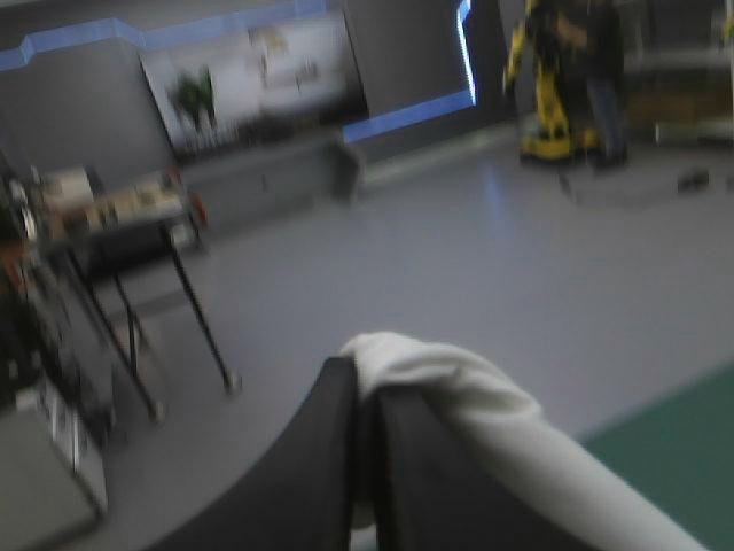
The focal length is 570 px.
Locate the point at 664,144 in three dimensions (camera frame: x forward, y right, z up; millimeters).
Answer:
(4207, 2216, 757)

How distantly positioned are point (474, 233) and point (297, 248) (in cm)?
127.5

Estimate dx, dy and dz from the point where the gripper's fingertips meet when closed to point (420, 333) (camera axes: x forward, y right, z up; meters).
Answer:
(2.374, 0.252, -0.349)

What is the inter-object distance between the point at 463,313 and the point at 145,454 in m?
1.433

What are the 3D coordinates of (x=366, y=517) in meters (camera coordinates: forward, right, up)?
(0.101, 0.001, -0.048)

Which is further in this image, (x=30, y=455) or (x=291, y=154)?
(x=291, y=154)

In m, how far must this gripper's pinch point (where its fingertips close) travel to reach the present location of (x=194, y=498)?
2.021

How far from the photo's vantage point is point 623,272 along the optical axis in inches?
101.23

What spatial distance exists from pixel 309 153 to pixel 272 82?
2.181 feet

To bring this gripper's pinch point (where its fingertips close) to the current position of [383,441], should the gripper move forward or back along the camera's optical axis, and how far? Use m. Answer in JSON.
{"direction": "back", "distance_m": 0.031}

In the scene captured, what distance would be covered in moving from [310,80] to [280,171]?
80.6 centimetres

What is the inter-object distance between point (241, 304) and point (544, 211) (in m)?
1.921

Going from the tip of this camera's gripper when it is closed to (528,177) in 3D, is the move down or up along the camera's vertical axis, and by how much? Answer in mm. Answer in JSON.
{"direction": "up", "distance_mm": 550}

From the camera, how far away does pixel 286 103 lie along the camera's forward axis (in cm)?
479.5

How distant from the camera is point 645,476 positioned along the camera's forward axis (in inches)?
29.07

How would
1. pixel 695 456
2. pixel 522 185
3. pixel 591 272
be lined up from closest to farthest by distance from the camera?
pixel 695 456 → pixel 591 272 → pixel 522 185

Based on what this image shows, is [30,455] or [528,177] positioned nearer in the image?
[30,455]

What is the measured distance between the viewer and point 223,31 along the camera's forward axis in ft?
14.933

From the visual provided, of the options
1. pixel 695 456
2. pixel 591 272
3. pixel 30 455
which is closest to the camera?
pixel 695 456

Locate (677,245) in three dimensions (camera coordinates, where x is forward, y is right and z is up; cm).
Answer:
(270.5, 148.5, 0.9)

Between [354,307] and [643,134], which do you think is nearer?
[354,307]

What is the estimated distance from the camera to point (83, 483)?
1962mm

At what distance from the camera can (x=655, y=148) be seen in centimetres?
415.2

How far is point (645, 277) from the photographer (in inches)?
98.24

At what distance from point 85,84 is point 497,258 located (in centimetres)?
340.5

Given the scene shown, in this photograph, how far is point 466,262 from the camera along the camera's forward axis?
309.8 cm

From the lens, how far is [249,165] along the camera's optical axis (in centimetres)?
481.5
